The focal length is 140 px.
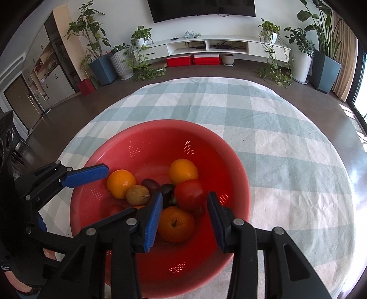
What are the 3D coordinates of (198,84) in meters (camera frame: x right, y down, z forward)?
(0.039, -0.197, 0.331)

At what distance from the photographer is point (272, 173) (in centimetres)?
16.6

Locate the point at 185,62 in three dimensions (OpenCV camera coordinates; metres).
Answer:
(0.017, -1.343, 1.623)

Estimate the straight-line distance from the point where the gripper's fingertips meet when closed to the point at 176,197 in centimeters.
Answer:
1.7

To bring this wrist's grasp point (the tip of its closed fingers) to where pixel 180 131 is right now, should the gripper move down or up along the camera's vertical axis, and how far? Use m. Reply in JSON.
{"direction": "up", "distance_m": 0.071}

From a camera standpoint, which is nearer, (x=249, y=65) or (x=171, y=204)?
(x=171, y=204)

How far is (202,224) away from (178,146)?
0.101 metres

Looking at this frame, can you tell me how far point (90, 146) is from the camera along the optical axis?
10.46 inches

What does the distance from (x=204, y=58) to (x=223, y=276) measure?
2.028m

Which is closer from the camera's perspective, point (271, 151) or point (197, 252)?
point (197, 252)

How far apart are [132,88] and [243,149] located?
1.812 m

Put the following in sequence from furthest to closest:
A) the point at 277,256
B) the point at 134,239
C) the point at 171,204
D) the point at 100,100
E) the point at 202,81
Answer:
the point at 100,100
the point at 202,81
the point at 171,204
the point at 134,239
the point at 277,256

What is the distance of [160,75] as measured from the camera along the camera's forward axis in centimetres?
159.7

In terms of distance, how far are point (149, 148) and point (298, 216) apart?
226 millimetres

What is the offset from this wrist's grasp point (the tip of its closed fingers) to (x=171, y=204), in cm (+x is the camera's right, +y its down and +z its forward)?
(-1.5, 1.3, 2.1)

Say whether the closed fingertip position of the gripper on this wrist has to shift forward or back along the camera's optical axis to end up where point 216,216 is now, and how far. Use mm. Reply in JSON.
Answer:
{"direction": "back", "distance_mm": 45}

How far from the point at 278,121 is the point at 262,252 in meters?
0.224

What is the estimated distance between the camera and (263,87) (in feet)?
0.980

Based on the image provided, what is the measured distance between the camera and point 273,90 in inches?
42.11

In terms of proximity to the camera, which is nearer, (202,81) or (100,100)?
(202,81)

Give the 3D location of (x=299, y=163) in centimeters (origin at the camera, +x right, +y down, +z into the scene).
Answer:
(17.8, 0.5, 16.4)

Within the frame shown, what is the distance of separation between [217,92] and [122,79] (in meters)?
2.248

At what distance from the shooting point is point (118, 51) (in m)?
1.416

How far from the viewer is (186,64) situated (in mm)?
1645

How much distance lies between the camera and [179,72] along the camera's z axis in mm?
1555

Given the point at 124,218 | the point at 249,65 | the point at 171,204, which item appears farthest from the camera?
the point at 249,65

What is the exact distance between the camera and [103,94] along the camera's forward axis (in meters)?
1.751
